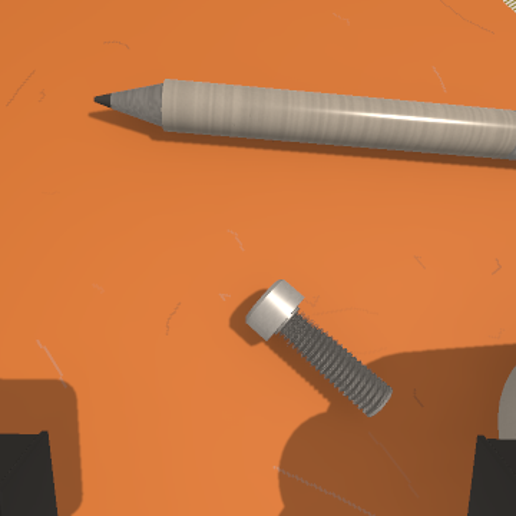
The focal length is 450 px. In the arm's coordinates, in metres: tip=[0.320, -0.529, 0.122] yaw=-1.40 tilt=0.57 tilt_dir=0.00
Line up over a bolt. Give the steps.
Bolt: pixel (317, 347)
Going straight down, the gripper lands at: (246, 463)
Offset right in the picture: about 0.016 m
Offset up in the picture: about 0.029 m
Picture right, in the arm's axes = (cos(yaw), sin(yaw)) = (cos(-1.40), sin(-1.40)) = (0.170, -0.985)
Picture up, in the arm's axes = (-sin(yaw), cos(yaw)) = (0.985, 0.170)
Move = offset right * picture right + offset up * picture up = 0.016 * (0.170, -0.985) + 0.029 * (0.985, 0.170) = (0.031, -0.011) m
Goal = tip + move = (0.320, -0.529) + (0.031, -0.011) = (0.351, -0.540) m
Distance to move = sqrt(0.031^2 + (-0.011)^2) = 0.033 m
Lined up before moving (within 0.02 m)? 0.033 >= 0.02, so no
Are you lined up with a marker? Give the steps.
Marker: pixel (340, 119)
Going straight down, the gripper lands at: (246, 463)
Offset right in the picture: about 0.026 m
Offset up in the picture: about 0.096 m
Picture right, in the arm's axes = (cos(yaw), sin(yaw)) = (cos(-1.40), sin(-1.40)) = (0.170, -0.985)
Picture up, in the arm's axes = (-sin(yaw), cos(yaw)) = (0.985, 0.170)
Move = offset right * picture right + offset up * picture up = 0.026 * (0.170, -0.985) + 0.096 * (0.985, 0.170) = (0.099, -0.009) m
Goal = tip + move = (0.320, -0.529) + (0.099, -0.009) = (0.419, -0.538) m
Distance to move = sqrt(0.099^2 + (-0.009)^2) = 0.099 m
Lined up (within 0.02 m)? 0.099 >= 0.02, so no
